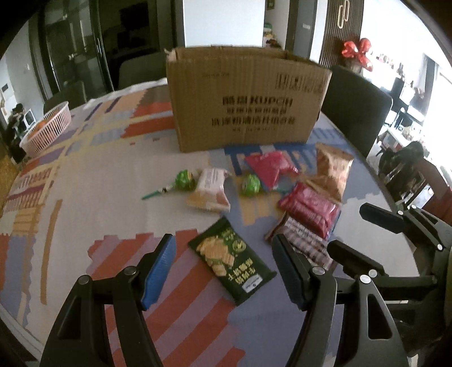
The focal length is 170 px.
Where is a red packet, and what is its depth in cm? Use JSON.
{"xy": [305, 205], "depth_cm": 19.7}
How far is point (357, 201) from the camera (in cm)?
21.9
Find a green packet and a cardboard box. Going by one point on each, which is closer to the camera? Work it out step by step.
Green packet: pixel (237, 266), depth ≈ 16.1 cm
Cardboard box: pixel (231, 94), depth ≈ 19.9 cm
Compare the depths: 16.1 < 19.9
Closer: green packet
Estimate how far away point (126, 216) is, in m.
0.20
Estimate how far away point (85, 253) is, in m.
0.17
